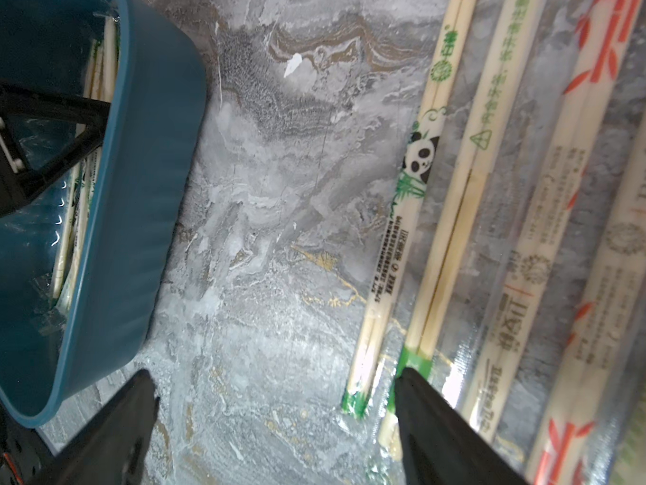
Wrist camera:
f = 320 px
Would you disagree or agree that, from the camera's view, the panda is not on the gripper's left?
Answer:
agree
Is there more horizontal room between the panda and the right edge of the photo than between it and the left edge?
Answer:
no
